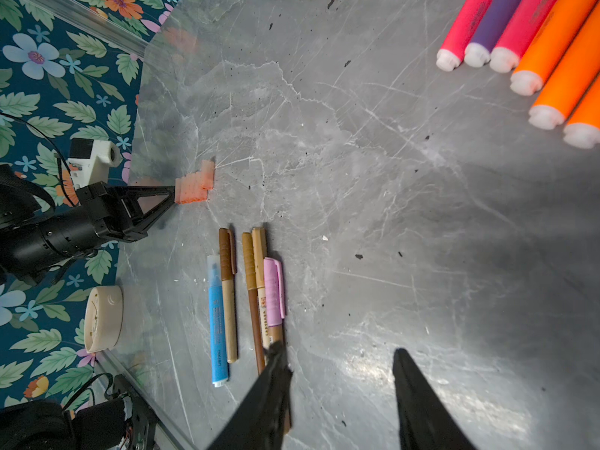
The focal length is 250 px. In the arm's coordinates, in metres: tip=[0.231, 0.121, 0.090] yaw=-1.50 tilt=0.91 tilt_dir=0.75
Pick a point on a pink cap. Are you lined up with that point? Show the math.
Pink cap: at (272, 266)
Spot straight below the gripper: (418, 329)
Error right in the picture ≈ -0.131 m
Error up in the picture ≈ 0.037 m
Picture right, in the arm's axes = (cos(yaw), sin(yaw)) = (cos(-1.50), sin(-1.50)) = (0.071, -0.997)
Picture up, in the arm's axes = (-sin(yaw), cos(yaw)) = (0.997, 0.071)
Move = error right · picture right + error up · picture up = -0.131 · (0.071, -0.997) + 0.037 · (0.997, 0.071) = (0.028, 0.133) m
Goal = tip + move = (0.231, 0.121) + (0.028, 0.133) = (0.259, 0.254) m
Distance to move = √(0.028² + 0.133²) = 0.136 m
Lined up (within 0.02 m)? 0.136 ≥ 0.02, so no
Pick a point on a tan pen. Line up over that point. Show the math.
Tan pen: at (227, 252)
Spot straight below the gripper: (418, 329)
Error right in the picture ≈ -0.213 m
Error up in the picture ≈ 0.053 m
Picture right, in the arm's axes = (cos(yaw), sin(yaw)) = (cos(-1.50), sin(-1.50)) = (0.071, -0.997)
Picture up, in the arm's axes = (-sin(yaw), cos(yaw)) = (0.997, 0.071)
Move = error right · picture right + error up · picture up = -0.213 · (0.071, -0.997) + 0.053 · (0.997, 0.071) = (0.038, 0.216) m
Goal = tip + move = (0.231, 0.121) + (0.038, 0.216) = (0.269, 0.337) m
Distance to move = √(0.038² + 0.216²) = 0.219 m
Lined up before moving (within 0.02 m)? 0.219 ≥ 0.02, so no
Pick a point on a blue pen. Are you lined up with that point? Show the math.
Blue pen: at (220, 368)
Spot straight below the gripper: (418, 329)
Error right in the picture ≈ -0.214 m
Error up in the picture ≈ -0.062 m
Picture right, in the arm's axes = (cos(yaw), sin(yaw)) = (cos(-1.50), sin(-1.50)) = (0.071, -0.997)
Picture up, in the arm's axes = (-sin(yaw), cos(yaw)) = (0.997, 0.071)
Move = error right · picture right + error up · picture up = -0.214 · (0.071, -0.997) + (-0.062) · (0.997, 0.071) = (-0.077, 0.209) m
Goal = tip + move = (0.231, 0.121) + (-0.077, 0.209) = (0.154, 0.330) m
Distance to move = √((-0.077)² + 0.209²) = 0.223 m
Lined up (within 0.02 m)? 0.223 ≥ 0.02, so no
